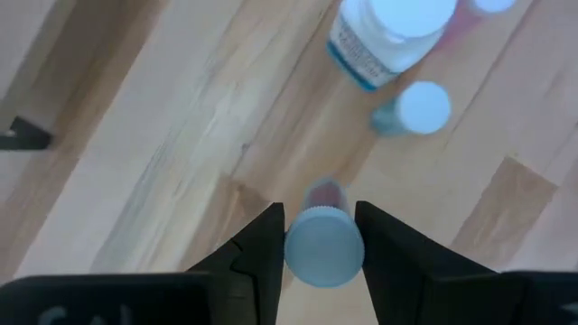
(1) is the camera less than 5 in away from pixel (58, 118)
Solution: no
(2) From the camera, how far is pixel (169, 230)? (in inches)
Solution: 8.3 in
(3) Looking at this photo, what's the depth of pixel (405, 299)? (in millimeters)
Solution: 68 mm
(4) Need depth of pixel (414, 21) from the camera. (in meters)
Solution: 0.123 m
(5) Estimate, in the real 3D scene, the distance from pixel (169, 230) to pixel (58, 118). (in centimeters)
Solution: 11.1 cm
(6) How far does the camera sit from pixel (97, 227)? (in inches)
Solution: 8.2 in
